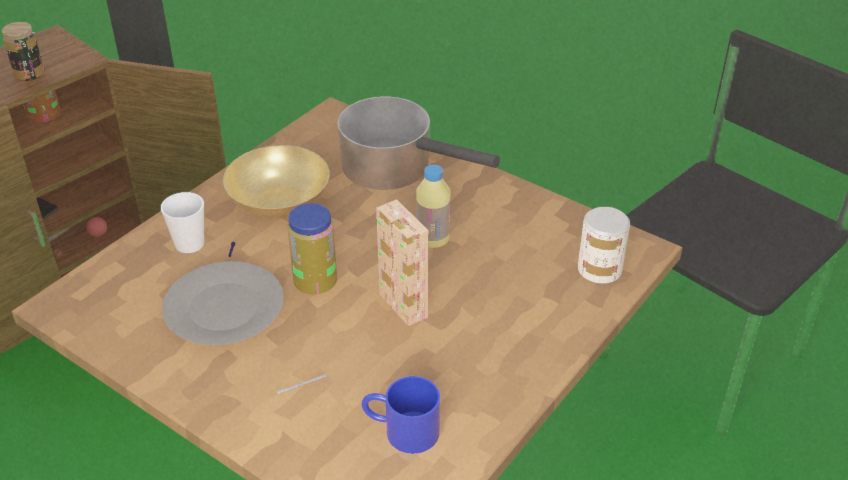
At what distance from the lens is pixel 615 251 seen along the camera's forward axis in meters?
1.66

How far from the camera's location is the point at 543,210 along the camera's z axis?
72.87 inches

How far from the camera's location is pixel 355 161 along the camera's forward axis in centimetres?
187.3

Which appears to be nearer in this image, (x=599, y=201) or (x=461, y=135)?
(x=599, y=201)

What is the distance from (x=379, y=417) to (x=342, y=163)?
24.30 inches

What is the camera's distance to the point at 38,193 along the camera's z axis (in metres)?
2.71

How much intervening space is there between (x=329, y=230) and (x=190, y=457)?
1.20 meters

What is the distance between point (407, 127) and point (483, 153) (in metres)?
0.26

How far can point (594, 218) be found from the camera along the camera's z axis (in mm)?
1660

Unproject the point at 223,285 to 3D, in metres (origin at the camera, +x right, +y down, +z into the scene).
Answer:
(-0.330, 0.075, 1.695)

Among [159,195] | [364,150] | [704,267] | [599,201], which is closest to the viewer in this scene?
[364,150]

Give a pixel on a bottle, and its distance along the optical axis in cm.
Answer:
(434,206), 171.4 cm

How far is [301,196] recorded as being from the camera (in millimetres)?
1874

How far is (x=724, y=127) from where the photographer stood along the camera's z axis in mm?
3699

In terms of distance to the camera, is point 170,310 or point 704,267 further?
point 704,267

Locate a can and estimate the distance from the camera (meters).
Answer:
[603,244], 1.645 meters

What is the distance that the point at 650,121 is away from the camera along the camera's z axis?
372.8cm

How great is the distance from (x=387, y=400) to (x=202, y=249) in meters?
0.53

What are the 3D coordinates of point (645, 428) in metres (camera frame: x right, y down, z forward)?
(0.572, 0.486, 2.658)
